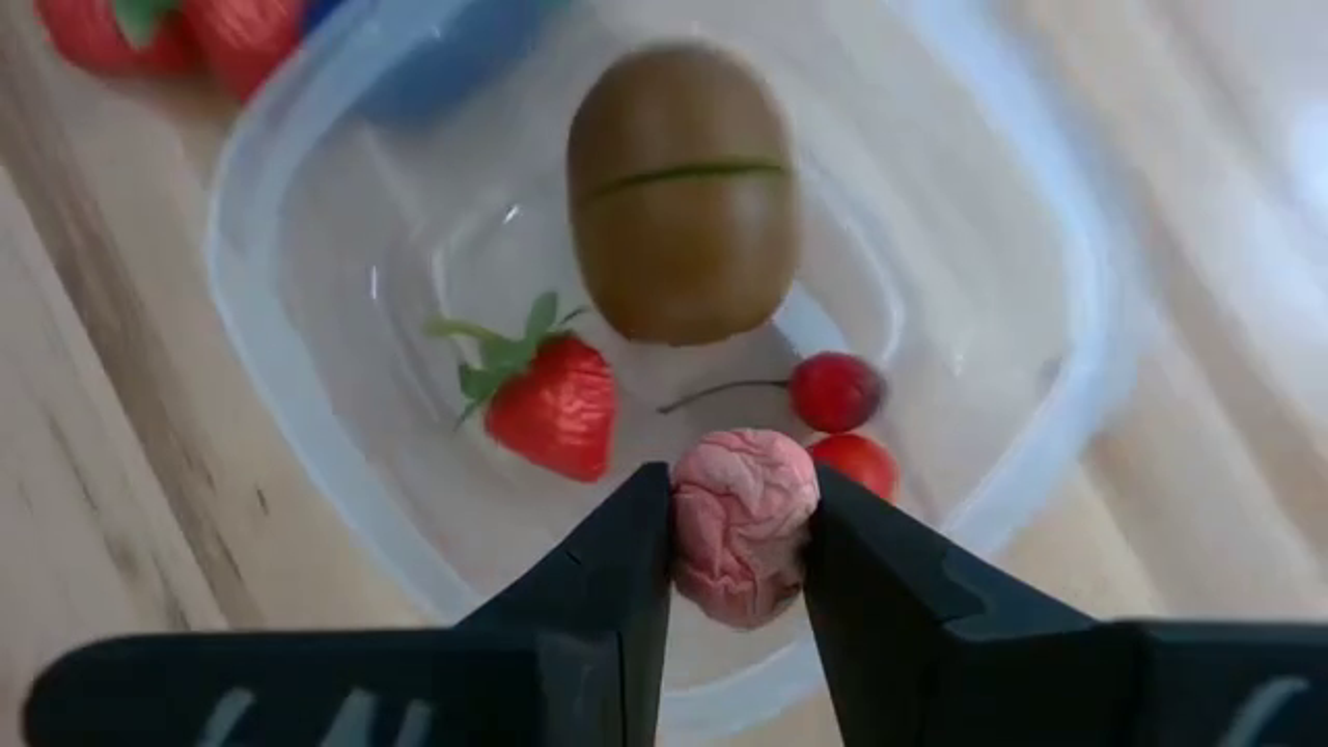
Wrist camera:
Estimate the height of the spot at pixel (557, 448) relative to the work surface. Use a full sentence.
Measured up from the work surface, the spot at pixel (557, 448) is at 0.9 inches.
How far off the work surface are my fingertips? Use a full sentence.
The tool tip's height over the work surface is 2.9 inches.
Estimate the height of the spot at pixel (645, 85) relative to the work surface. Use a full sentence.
Measured up from the work surface, the spot at pixel (645, 85) is at 1.7 inches.
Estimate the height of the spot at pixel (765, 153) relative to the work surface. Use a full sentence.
The spot at pixel (765, 153) is 1.6 inches above the work surface.
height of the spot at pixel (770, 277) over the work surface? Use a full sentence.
The spot at pixel (770, 277) is 1.3 inches above the work surface.
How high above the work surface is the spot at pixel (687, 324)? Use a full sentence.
Relative to the work surface, the height of the spot at pixel (687, 324) is 1.2 inches.
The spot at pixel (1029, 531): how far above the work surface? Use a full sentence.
Measured up from the work surface, the spot at pixel (1029, 531) is at 0.0 inches.
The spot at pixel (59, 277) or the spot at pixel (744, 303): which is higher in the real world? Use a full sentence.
The one that's higher is the spot at pixel (744, 303).
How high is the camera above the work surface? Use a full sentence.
The lens's height over the work surface is 7.2 inches.
